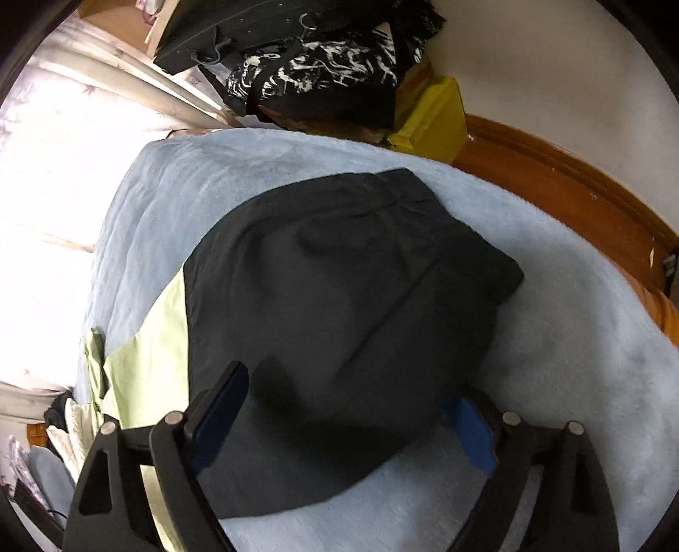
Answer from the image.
Q: What's the depth of the point at (172,233) in this frame? In millimeters, please. Format: JSON
A: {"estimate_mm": 214}
Q: What distance is the point at (224,466) from the camera at? In millimeters, please. Format: JSON
A: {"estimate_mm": 114}
Q: Is the point at (187,161) farther from the camera than the point at (189,345)? Format: JSON
A: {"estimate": true}
Q: Which one's further back, the point at (335,452) or the point at (170,419)? Format: JSON
A: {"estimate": "point at (335,452)"}
Q: Does the gap between the lens and the point at (449,395) exceed 40 mm? Format: JSON
A: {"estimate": true}
